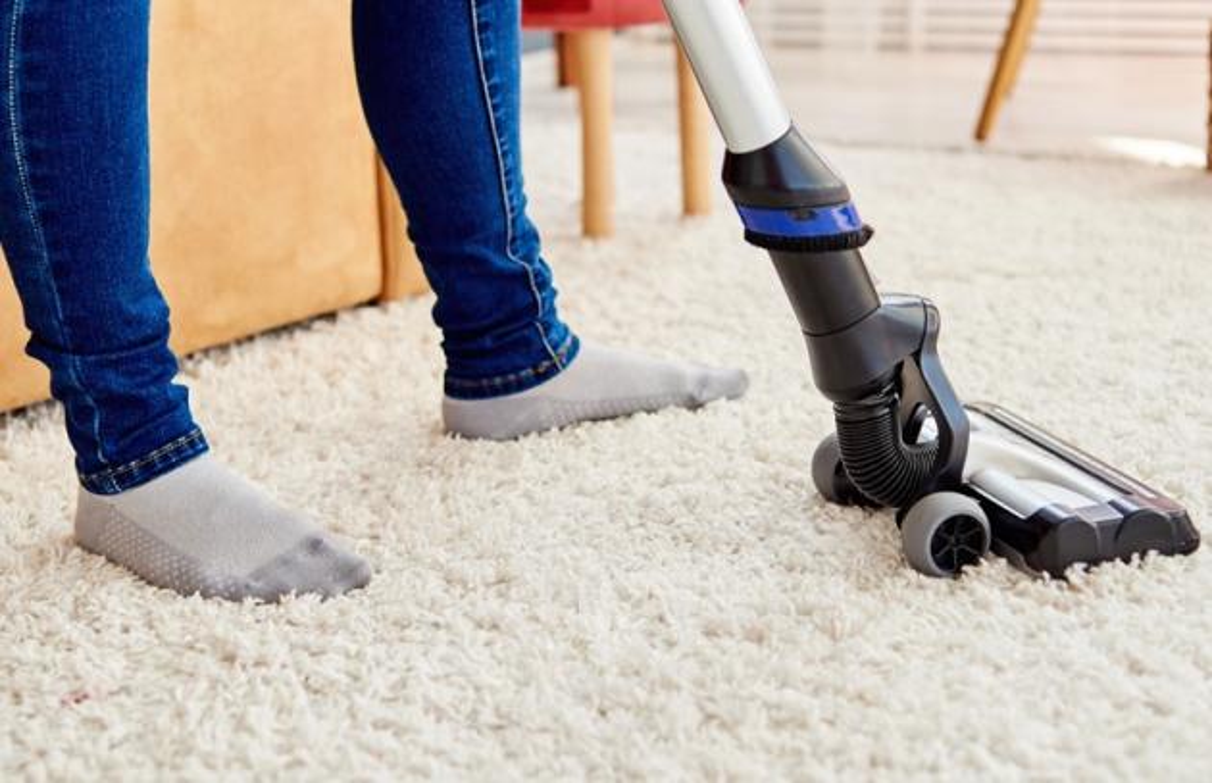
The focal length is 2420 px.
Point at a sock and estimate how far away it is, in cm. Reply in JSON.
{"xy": [593, 395], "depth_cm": 184.5}
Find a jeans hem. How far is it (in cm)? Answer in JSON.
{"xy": [514, 378], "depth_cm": 181.5}
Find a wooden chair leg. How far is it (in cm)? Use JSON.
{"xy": [595, 129], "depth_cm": 250.1}
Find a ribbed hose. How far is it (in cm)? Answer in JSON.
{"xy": [882, 451], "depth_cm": 155.4}
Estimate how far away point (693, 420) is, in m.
1.853
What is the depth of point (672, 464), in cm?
176.5
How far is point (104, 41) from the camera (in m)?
1.472
